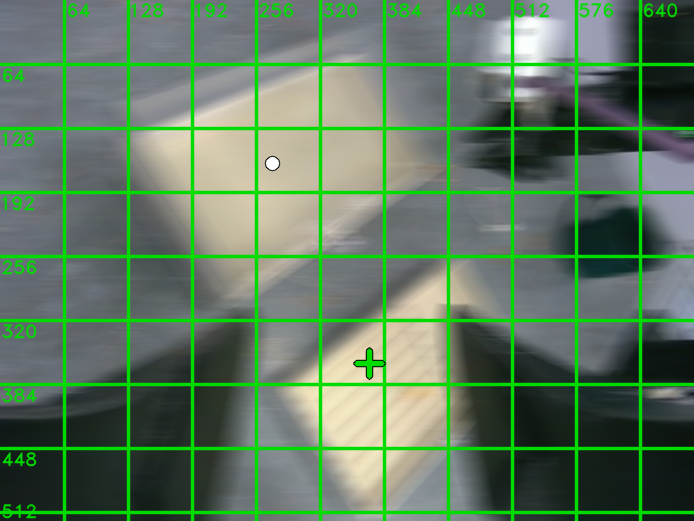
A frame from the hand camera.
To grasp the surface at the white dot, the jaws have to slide left.
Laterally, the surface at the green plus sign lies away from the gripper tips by 1.7 cm to the right.
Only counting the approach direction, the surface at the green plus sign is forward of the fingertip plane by 9.7 cm.
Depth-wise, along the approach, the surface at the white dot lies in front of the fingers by 21.4 cm.
